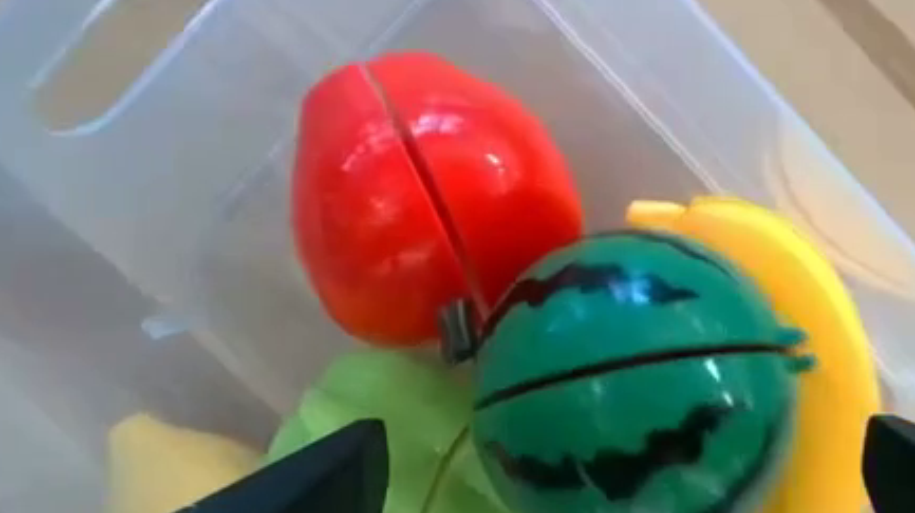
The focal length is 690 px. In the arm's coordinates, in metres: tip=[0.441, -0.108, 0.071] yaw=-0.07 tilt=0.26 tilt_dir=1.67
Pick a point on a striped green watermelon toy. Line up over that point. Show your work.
Striped green watermelon toy: at (637, 355)
Spot straight below the gripper: (628, 445)
Error right in the picture ≈ 0.002 m
Error up in the picture ≈ 0.014 m
Picture right, in the arm's axes = (cos(yaw), sin(yaw)) = (cos(-0.07), sin(-0.07)) = (0.998, -0.070)
Picture up, in the arm's axes = (-sin(yaw), cos(yaw)) = (0.070, 0.998)
Move = error right × picture right + error up × picture up = 0.002 × (0.998, -0.070) + 0.014 × (0.070, 0.998) = (0.003, 0.014) m
New position = tip + move = (0.441, -0.108) + (0.003, 0.014) = (0.444, -0.094) m
Length of the move = √(0.003² + 0.014²) = 0.014 m
Already lined up (within 0.02 m)? 0.014 < 0.02, so yes
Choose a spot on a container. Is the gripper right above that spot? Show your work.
Container: at (98, 298)
Spot straight below the gripper: (628, 445)
Error right in the picture ≈ -0.140 m
Error up in the picture ≈ 0.018 m
Picture right, in the arm's axes = (cos(yaw), sin(yaw)) = (cos(-0.07), sin(-0.07)) = (0.998, -0.070)
Picture up, in the arm's axes = (-sin(yaw), cos(yaw)) = (0.070, 0.998)
Move = error right × picture right + error up × picture up = -0.140 × (0.998, -0.070) + 0.018 × (0.070, 0.998) = (-0.138, 0.028) m
New position = tip + move = (0.441, -0.108) + (-0.138, 0.028) = (0.303, -0.080) m
Length of the move = √((-0.138)² + 0.028²) = 0.141 m
Lined up (within 0.02 m)? 0.141 ≥ 0.02, so no
